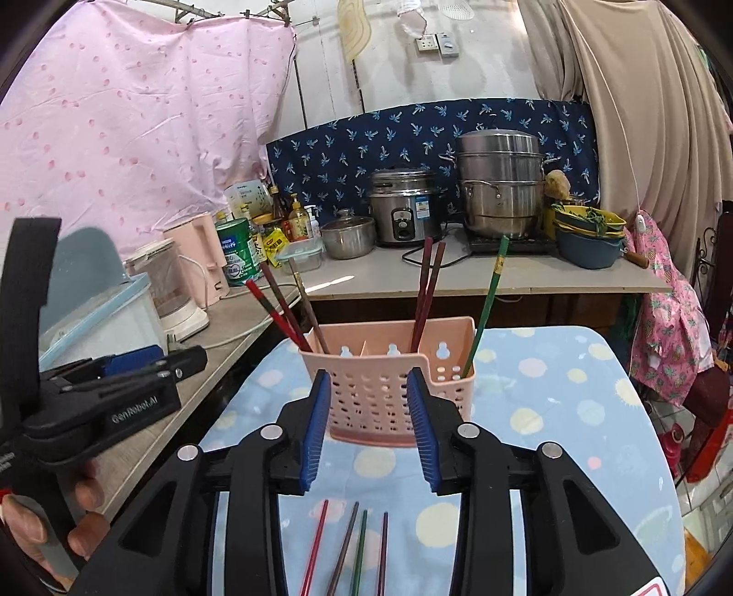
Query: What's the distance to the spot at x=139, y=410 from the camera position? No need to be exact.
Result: 88 mm
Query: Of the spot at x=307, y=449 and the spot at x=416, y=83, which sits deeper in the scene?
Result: the spot at x=416, y=83
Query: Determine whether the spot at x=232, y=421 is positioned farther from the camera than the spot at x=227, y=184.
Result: no
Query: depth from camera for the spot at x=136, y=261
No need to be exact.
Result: 459 mm
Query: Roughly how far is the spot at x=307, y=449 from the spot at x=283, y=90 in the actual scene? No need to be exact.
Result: 1506 mm
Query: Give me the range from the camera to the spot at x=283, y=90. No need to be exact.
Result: 1033 mm
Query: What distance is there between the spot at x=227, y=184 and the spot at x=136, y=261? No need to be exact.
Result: 678 mm
